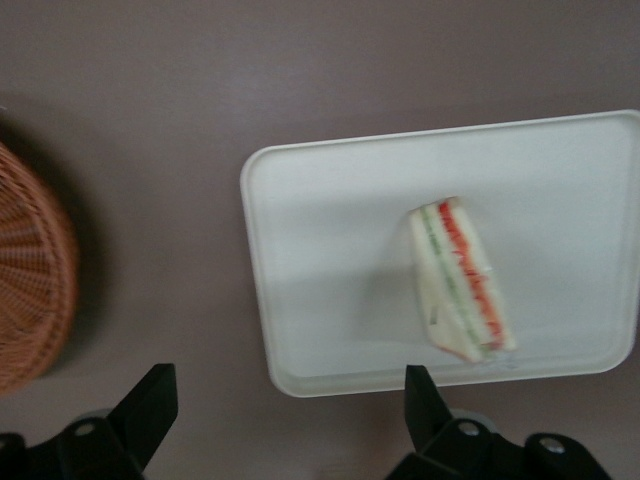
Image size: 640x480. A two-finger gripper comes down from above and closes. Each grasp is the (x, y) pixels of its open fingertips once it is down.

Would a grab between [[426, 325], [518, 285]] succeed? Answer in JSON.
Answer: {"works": true}

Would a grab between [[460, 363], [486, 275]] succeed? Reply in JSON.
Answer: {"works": false, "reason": "slips"}

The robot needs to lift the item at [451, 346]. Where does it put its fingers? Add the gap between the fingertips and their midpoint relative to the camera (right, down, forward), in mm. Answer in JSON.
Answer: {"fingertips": [[427, 338], [520, 298]], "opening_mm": 83, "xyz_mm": [126, 62, 323]}

